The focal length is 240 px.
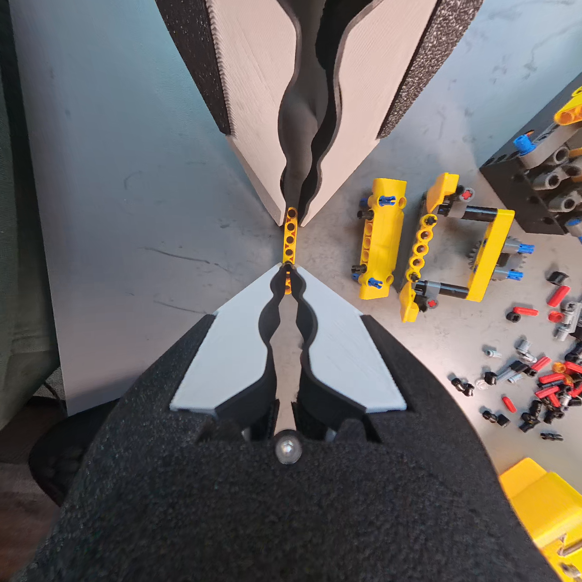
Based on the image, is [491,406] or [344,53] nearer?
[344,53]

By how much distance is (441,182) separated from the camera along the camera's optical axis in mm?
114

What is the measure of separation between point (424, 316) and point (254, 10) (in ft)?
0.603

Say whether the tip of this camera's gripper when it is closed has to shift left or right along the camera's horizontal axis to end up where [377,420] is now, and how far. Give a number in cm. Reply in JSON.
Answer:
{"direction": "right", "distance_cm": 2.2}

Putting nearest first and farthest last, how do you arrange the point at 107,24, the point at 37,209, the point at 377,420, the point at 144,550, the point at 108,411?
1. the point at 144,550
2. the point at 377,420
3. the point at 107,24
4. the point at 37,209
5. the point at 108,411

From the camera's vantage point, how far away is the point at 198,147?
14.5cm

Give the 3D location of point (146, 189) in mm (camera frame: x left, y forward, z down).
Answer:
(89, 151, -63)

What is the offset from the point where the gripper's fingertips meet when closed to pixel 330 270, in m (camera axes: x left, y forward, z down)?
(-0.027, 0.016, 0.000)

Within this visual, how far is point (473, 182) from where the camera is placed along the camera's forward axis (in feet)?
0.503

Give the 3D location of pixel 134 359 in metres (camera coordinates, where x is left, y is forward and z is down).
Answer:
(0.119, 0.186, 0.053)

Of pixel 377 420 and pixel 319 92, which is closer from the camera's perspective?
pixel 377 420

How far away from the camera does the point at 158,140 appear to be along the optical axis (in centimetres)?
14.3

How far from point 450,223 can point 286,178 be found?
0.365 feet

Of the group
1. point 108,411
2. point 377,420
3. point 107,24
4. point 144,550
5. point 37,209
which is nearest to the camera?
point 144,550

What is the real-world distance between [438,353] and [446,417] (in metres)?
0.150

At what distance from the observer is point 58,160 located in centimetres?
14.5

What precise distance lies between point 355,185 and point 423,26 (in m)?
0.080

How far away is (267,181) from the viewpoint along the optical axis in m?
0.115

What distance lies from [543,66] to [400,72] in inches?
4.97

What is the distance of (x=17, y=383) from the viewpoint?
0.619ft

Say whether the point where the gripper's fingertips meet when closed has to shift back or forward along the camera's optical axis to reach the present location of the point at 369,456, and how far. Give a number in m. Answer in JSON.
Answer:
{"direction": "back", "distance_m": 0.102}

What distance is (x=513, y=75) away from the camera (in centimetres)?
13.7

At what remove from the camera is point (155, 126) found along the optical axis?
141 millimetres

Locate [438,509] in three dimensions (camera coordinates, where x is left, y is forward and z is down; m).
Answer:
(-0.026, 0.044, 0.039)

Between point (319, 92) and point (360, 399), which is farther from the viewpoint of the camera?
point (319, 92)

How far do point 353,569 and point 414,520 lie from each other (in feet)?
0.042

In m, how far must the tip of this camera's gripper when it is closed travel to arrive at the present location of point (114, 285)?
0.123
